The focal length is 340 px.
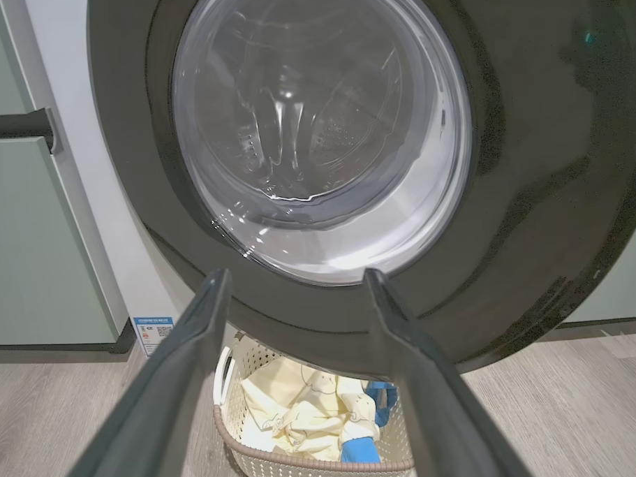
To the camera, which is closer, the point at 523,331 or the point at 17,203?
the point at 523,331

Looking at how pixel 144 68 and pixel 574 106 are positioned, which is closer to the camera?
pixel 574 106

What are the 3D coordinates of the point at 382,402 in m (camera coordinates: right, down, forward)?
(0.103, 0.268, 0.571)

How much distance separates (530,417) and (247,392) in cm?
49.2

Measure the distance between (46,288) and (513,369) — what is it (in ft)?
2.828

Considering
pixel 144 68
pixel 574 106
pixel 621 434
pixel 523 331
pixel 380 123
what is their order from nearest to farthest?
pixel 574 106, pixel 523 331, pixel 144 68, pixel 380 123, pixel 621 434

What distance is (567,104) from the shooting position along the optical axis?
0.620 feet

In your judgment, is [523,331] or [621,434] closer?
[523,331]

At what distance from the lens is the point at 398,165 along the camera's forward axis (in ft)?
1.557

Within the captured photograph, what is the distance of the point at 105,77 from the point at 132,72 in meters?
0.027

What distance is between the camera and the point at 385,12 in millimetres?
359

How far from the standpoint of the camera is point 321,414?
1.561 ft

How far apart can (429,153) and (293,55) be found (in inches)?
8.59

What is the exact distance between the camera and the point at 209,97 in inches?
15.68

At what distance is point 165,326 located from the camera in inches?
23.45

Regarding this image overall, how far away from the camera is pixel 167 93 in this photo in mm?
371

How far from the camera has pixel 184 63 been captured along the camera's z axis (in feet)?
1.194

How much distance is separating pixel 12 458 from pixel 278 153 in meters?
0.667

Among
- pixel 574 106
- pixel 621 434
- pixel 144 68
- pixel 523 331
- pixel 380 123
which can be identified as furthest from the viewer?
pixel 621 434

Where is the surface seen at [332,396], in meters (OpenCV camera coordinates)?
(0.020, 0.227, 0.499)

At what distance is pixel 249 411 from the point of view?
1.842 ft

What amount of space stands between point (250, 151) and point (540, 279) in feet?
1.146

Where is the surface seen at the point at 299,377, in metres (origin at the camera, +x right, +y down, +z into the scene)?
(-0.032, 0.226, 0.561)
